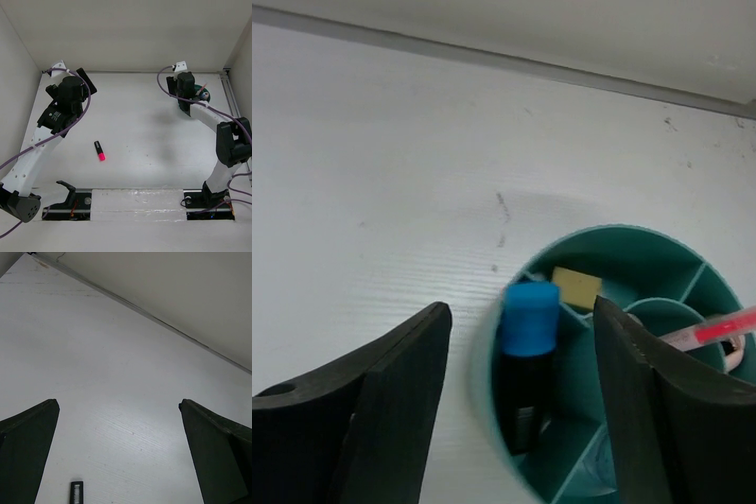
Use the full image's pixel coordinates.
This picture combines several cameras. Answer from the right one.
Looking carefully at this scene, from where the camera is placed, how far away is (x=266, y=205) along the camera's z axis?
280 millimetres

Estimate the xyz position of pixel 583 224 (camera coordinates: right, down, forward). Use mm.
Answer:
(62, -21, 322)

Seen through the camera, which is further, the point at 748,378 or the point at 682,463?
the point at 748,378

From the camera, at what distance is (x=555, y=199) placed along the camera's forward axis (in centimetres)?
32.3

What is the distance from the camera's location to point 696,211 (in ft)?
1.140

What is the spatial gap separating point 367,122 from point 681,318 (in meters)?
0.252

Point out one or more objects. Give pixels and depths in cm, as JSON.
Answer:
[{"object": "organiser", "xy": [619, 234], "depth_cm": 22.5}]

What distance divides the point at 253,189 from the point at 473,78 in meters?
0.179

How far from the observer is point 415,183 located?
0.304 metres

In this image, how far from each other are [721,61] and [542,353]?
325 millimetres

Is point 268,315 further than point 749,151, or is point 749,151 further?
point 749,151

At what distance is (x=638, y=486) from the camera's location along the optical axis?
84mm

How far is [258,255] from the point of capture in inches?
10.64

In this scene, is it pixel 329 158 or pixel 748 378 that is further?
pixel 329 158

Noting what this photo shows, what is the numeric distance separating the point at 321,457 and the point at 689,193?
0.353m

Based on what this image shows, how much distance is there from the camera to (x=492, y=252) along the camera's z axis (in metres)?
0.300

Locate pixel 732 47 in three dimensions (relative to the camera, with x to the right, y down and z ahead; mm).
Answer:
(196, -176, 344)

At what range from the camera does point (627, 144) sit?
1.158 feet
